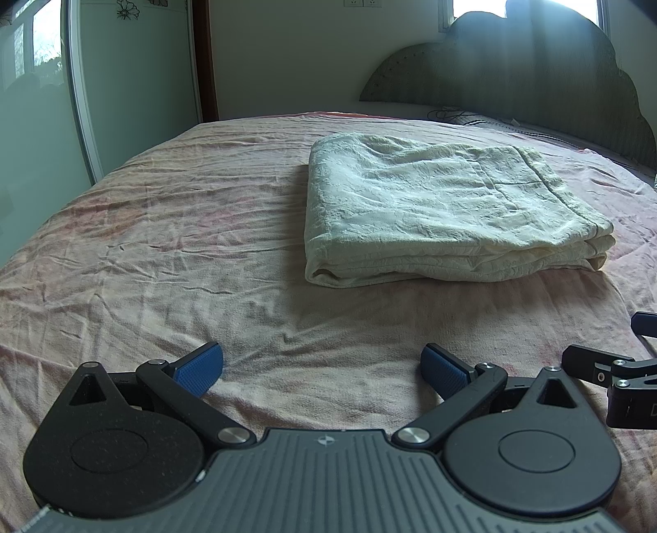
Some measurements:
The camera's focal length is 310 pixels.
Judging by eye, point (x=252, y=32) is 118.6 cm from the camera.
Of point (x=246, y=108) and point (x=352, y=318), the one nearer the lens is point (x=352, y=318).
The camera is separated from point (x=430, y=279) by 19.2 cm.
Of the two, point (x=370, y=108) and point (x=297, y=331), the one nearest the camera is point (x=297, y=331).
Point (x=430, y=191) lies at roughly 24.5 cm from the camera.
Point (x=430, y=279) and point (x=246, y=108) are 165.9 cm apart.
